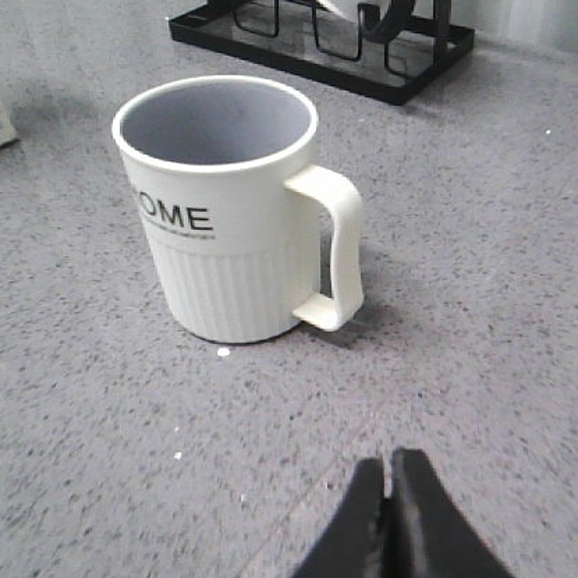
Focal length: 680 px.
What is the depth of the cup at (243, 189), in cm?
29.4
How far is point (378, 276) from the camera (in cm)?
35.3
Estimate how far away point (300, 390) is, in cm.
29.3
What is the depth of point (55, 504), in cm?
25.1
